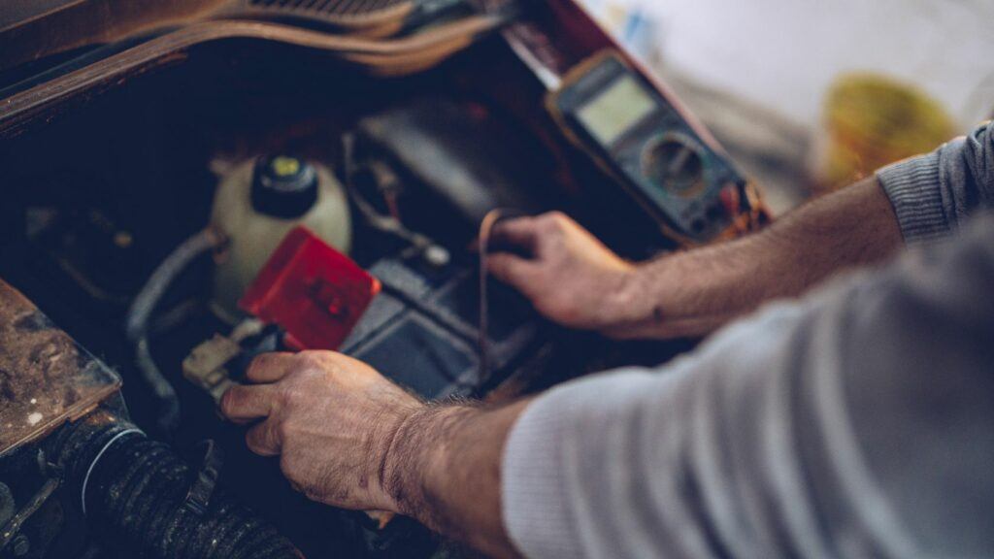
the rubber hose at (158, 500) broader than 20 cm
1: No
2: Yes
1
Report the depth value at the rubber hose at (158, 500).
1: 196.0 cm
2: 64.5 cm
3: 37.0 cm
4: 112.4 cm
2
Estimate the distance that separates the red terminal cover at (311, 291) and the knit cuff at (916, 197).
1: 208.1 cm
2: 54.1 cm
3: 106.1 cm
2
